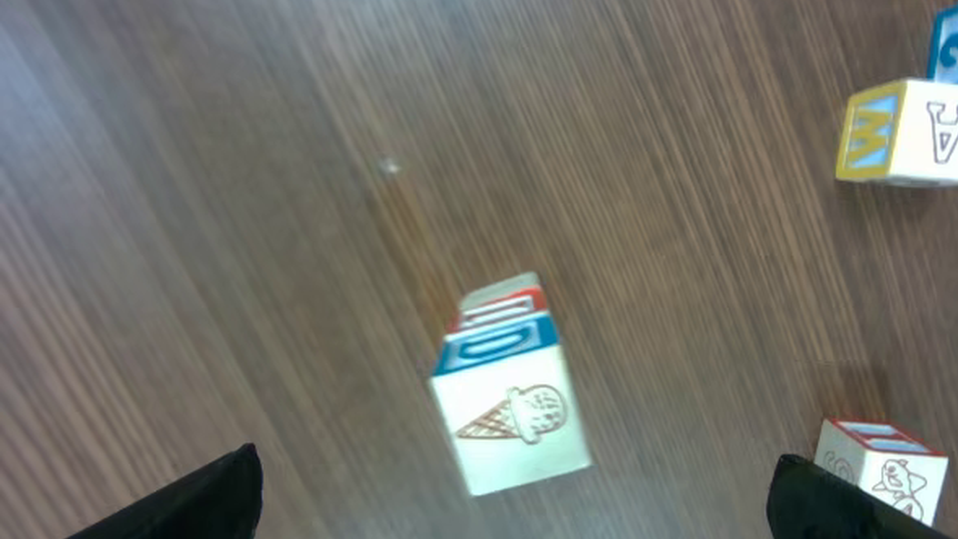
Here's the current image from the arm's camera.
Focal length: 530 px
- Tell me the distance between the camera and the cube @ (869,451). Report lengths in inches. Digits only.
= 7.4
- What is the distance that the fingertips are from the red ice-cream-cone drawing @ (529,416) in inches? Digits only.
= 0.9
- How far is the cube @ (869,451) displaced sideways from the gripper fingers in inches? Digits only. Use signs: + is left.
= -5.0
